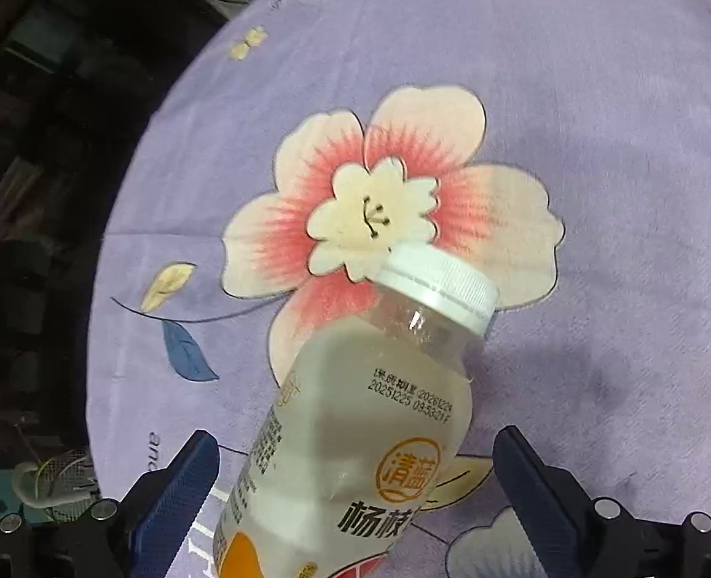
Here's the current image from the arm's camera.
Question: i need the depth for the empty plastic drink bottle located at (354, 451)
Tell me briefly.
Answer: The camera is 0.078 m from the empty plastic drink bottle located at (354, 451).

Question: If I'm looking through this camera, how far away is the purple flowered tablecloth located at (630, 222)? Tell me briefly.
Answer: 0.100 m or so.

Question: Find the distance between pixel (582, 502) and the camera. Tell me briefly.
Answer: Pixel (582, 502) sits about 0.061 m away.

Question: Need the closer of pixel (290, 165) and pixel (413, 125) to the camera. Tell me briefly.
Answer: Pixel (413, 125).

